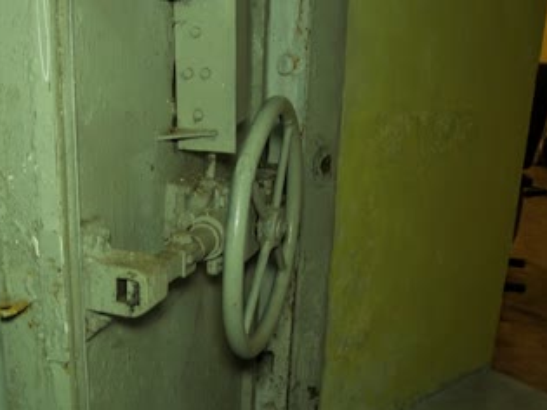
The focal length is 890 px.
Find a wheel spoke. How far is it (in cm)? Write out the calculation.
Position in the image: (256, 285)
Opposite edges: (247, 332), (266, 244)
Size in pixels = sqrt((266 - 247)^2 + (332 - 244)^2) = 90 px
Physical size: about 13.5 cm
Distance from the camera = focal length * physical size / size in pixels = 890 * 13.5 / 90 = 133.5 cm
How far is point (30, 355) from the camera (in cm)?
114.9
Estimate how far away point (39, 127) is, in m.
1.063
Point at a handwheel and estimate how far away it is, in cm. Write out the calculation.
Position in the image: (270, 230)
Opposite edges: (245, 355), (280, 98)
Size in pixels = sqrt((280 - 245)^2 + (355 - 98)^2) = 259 px
Physical size: about 39.0 cm
Distance from the camera = focal length * physical size / size in pixels = 890 * 39.0 / 259 = 134.0 cm
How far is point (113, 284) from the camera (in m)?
1.130
